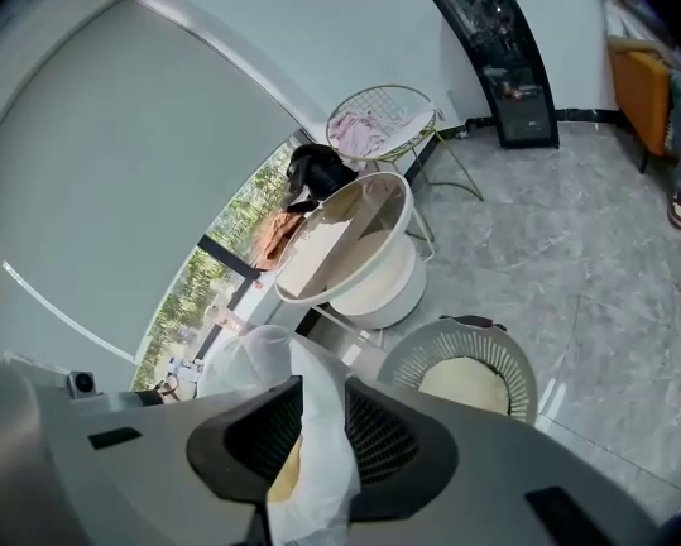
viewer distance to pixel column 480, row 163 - 101.4 centimetres
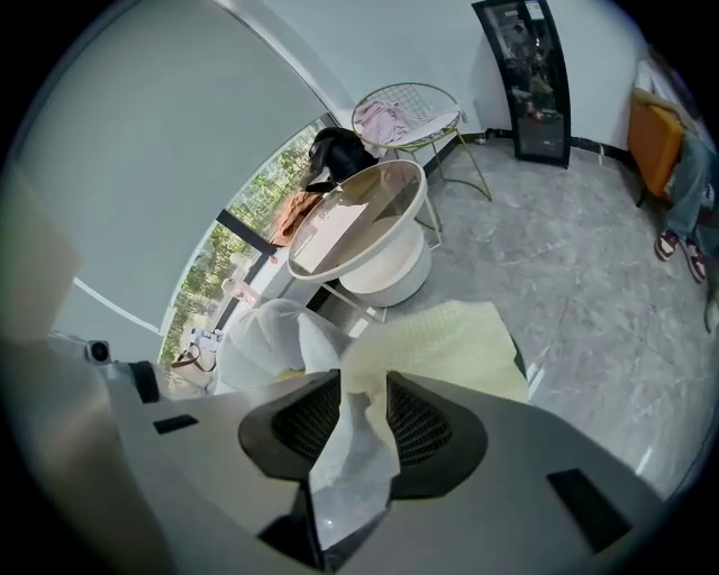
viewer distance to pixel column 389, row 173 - 61.7 centimetres
